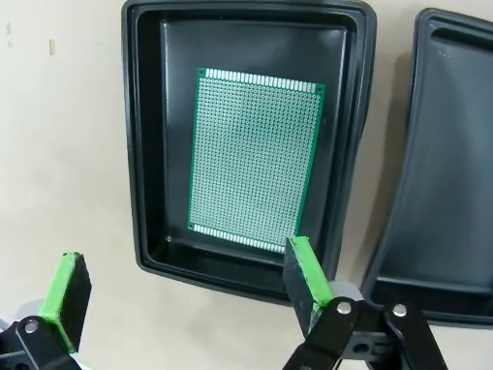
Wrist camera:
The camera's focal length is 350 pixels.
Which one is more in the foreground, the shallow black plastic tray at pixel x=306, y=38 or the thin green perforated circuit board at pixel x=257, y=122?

shallow black plastic tray

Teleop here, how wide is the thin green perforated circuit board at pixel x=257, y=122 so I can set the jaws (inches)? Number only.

3.1

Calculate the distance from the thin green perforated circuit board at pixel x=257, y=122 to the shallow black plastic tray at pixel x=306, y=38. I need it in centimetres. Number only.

6.0

